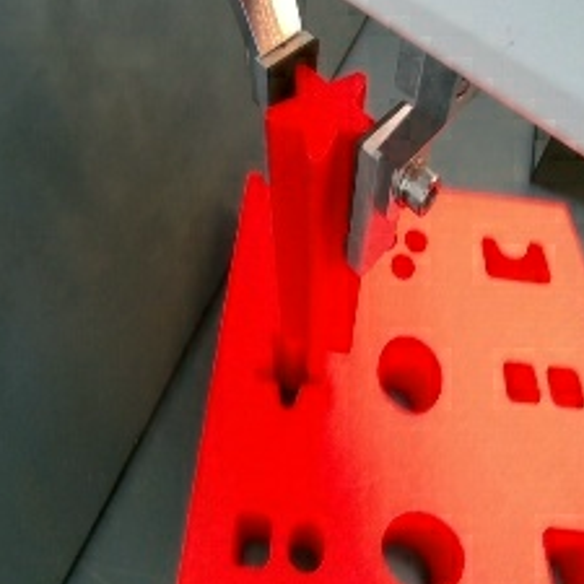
**Question:** When you look at this picture and think about how far things are from the camera, which would you say is nearer, pixel <237, 247> or pixel <58, 421>?
**Answer:** Pixel <58, 421>

**Question:** Say the depth of pixel <182, 1>. I need it in inches.
**Answer:** About 11.8 inches

**Question:** Seen from the camera, which is farther off, pixel <201, 512> or pixel <214, 276>?
**Answer:** Pixel <214, 276>

**Question:** What's the range from the camera to pixel <227, 60> (inches)?
**Answer:** About 12.8 inches

**Question:** Straight-line distance, pixel <214, 276> to pixel <237, 247> (inches)?
**Answer:** About 1.8 inches

**Question:** How far does the camera sit from pixel <221, 224> (inches)?
**Answer:** About 12.1 inches

